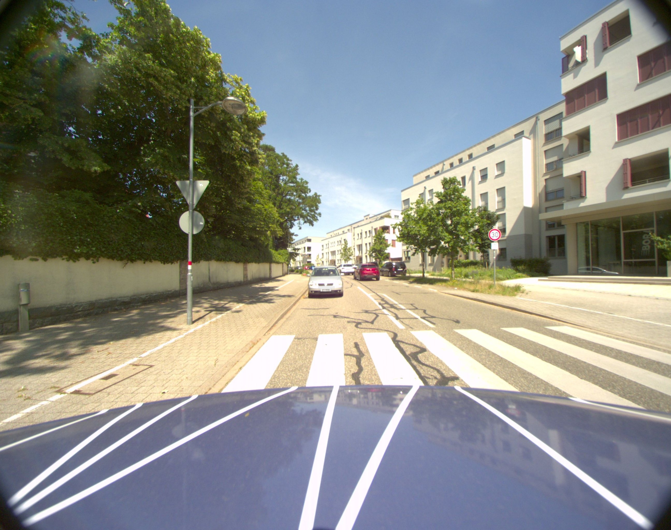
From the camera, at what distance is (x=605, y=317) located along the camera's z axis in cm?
621

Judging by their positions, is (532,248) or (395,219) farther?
(395,219)

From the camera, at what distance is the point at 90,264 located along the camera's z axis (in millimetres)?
6733

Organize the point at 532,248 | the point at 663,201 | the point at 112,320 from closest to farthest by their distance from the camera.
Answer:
the point at 112,320 < the point at 663,201 < the point at 532,248

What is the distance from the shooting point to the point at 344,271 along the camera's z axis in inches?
1209

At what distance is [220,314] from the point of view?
24.7 feet

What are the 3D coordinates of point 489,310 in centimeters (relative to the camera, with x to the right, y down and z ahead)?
(502, 140, 773)

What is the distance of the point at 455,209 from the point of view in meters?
14.6

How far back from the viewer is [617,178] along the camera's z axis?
13.9 metres

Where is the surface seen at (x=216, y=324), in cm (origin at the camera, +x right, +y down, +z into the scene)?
(-325, 153, 635)

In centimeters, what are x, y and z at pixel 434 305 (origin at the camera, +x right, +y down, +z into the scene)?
(364, 142, 882)

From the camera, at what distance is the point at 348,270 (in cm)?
3077

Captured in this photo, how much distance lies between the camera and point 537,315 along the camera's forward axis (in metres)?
6.61

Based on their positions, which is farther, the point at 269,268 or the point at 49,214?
the point at 269,268

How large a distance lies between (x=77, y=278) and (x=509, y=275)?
21.5m

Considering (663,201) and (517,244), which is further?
(517,244)

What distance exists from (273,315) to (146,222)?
19.3ft

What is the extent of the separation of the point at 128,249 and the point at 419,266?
3489cm

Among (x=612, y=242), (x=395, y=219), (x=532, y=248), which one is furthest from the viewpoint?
(x=395, y=219)

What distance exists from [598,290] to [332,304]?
12.3m

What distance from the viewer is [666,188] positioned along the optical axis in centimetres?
1237

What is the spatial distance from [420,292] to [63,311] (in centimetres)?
1316

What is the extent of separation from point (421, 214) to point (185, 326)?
54.3ft
